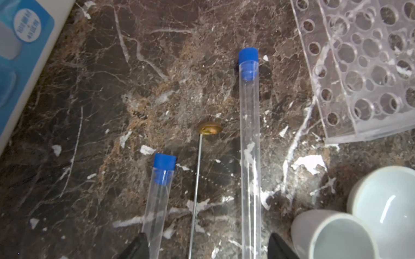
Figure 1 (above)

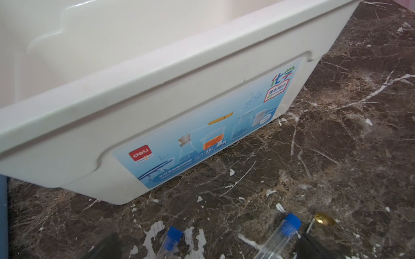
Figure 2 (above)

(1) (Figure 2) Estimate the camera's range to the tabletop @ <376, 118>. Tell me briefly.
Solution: About 27.3 centimetres.
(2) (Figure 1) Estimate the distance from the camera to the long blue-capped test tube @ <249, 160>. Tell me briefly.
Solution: Close to 14.5 centimetres.
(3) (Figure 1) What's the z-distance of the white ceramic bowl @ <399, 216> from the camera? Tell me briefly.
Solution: About 13.3 centimetres.
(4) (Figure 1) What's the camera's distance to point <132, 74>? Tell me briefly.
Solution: Somewhere near 15.0 centimetres.
